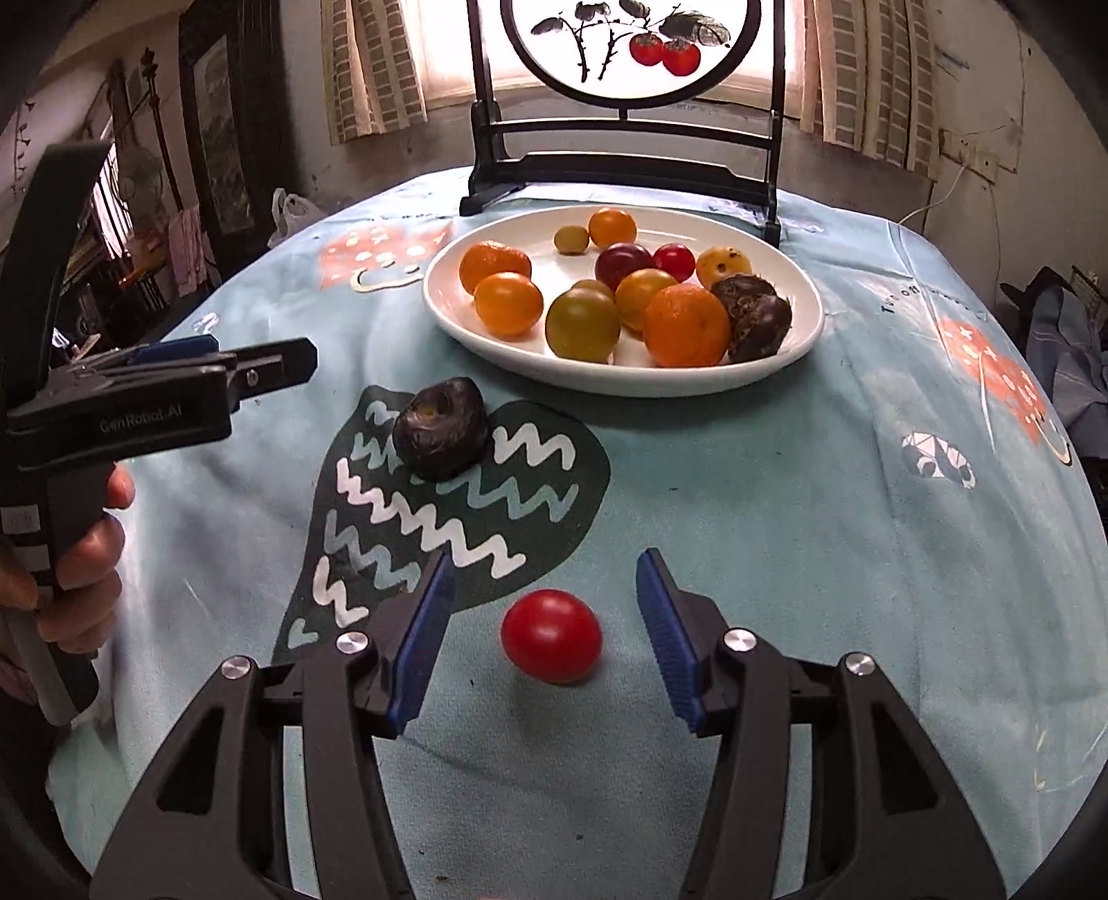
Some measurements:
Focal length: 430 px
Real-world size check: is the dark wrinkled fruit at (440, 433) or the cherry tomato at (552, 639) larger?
the dark wrinkled fruit
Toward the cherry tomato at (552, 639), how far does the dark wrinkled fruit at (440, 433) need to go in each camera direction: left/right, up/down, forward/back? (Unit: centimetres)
5 centimeters to the right / 6 centimeters down / 6 centimeters back
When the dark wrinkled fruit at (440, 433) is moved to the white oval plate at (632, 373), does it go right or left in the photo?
right
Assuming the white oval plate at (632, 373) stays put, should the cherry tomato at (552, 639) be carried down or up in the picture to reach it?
up
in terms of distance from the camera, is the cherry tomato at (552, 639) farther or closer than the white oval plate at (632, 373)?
closer
